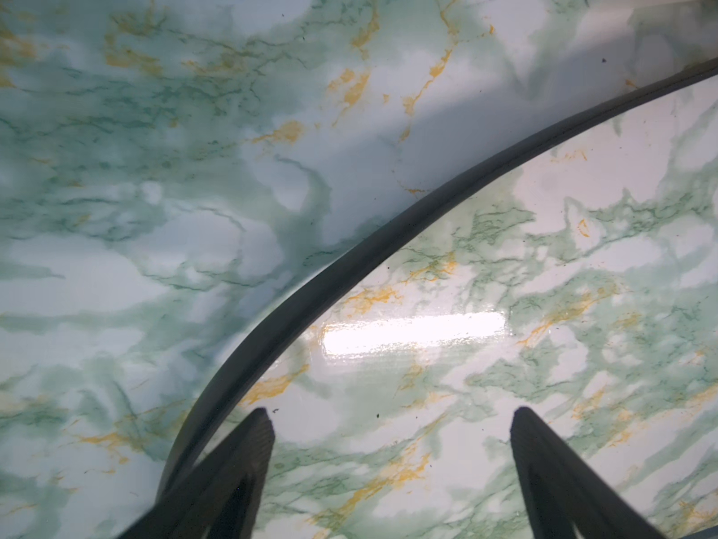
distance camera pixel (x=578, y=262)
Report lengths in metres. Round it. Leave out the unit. 0.17
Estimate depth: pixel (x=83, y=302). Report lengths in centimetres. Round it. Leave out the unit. 14
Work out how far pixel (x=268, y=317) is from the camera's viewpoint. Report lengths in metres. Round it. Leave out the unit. 0.15
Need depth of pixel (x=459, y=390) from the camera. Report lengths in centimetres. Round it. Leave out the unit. 19
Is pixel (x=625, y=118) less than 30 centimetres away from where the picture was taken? yes
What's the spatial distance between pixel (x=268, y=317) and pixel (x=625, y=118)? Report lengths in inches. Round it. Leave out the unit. 8
